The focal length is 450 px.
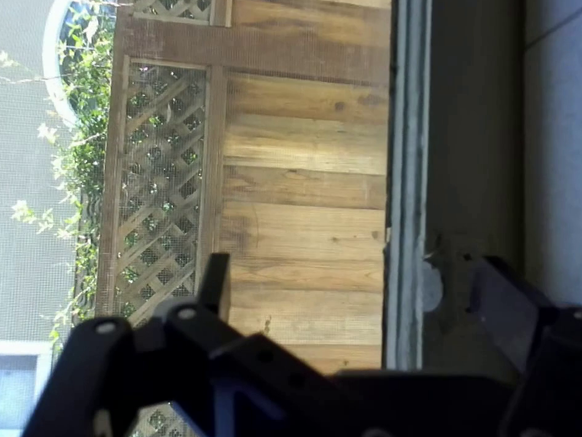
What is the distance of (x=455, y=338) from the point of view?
18.3 centimetres

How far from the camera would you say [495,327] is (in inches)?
5.85

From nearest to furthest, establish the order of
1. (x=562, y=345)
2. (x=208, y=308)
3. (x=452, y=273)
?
(x=562, y=345) < (x=208, y=308) < (x=452, y=273)

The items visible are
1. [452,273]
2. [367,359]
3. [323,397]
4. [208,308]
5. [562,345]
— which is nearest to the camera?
[323,397]

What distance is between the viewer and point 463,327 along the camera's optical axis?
0.183 m

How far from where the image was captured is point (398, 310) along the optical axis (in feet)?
0.632

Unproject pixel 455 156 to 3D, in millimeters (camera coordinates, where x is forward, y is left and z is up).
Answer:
(188, -67, 25)

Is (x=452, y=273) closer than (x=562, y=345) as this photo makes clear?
No

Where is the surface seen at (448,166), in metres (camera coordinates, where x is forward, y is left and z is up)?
(0.187, -0.063, 0.021)

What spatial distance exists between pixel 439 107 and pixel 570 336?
108 mm

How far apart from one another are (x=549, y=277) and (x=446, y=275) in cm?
3.7

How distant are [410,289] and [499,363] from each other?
45 mm

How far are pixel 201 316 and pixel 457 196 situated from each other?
120 mm

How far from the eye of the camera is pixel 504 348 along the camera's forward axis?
0.465 feet

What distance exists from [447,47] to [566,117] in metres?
0.053

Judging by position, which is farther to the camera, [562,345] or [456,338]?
[456,338]

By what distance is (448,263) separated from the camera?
0.181 m

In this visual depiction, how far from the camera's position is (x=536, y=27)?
18.9cm

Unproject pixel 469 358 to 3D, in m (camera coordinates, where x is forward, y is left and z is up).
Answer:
(0.183, -0.071, -0.056)

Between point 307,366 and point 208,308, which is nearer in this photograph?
point 307,366

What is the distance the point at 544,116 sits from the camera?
0.183 m

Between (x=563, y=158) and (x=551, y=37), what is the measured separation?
0.048 metres

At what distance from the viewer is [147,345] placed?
0.113 m
